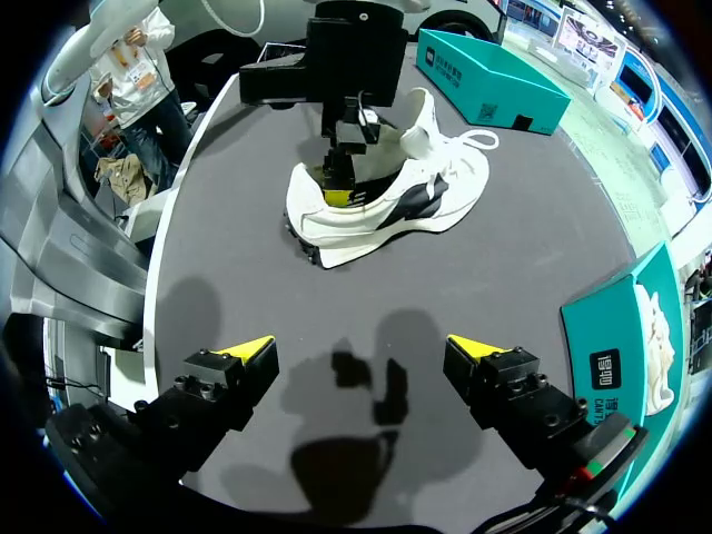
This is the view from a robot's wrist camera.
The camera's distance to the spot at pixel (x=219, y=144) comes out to forty-one centimetres.
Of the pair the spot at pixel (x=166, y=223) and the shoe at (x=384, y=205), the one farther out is the spot at pixel (x=166, y=223).
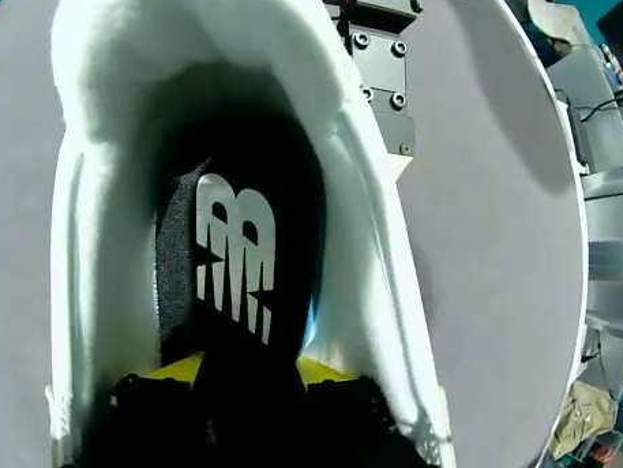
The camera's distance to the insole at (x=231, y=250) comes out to nine centimetres.
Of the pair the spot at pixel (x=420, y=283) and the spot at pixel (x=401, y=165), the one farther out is the spot at pixel (x=420, y=283).
